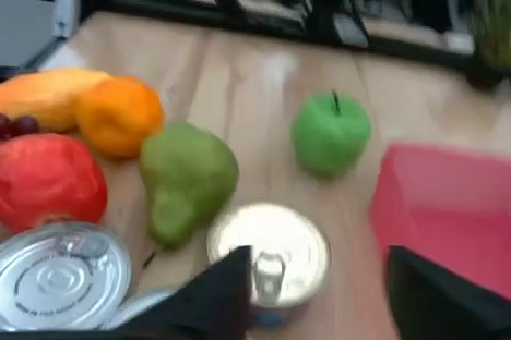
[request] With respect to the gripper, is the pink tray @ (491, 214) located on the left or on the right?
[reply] Right, that's it.
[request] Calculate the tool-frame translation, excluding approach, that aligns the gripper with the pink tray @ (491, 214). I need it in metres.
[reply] Move 0.209 metres to the right and 0.091 metres down.
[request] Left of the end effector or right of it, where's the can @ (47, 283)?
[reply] The can @ (47, 283)? left.
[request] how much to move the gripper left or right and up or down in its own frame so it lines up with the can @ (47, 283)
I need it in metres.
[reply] The alignment correction needed for the can @ (47, 283) in the tool frame is 0.150 metres to the left and 0.063 metres down.
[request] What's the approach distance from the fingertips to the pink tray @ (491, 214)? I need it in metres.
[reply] Roughly 0.249 metres.
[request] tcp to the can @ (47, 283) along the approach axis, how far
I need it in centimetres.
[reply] 7.8 centimetres or so.
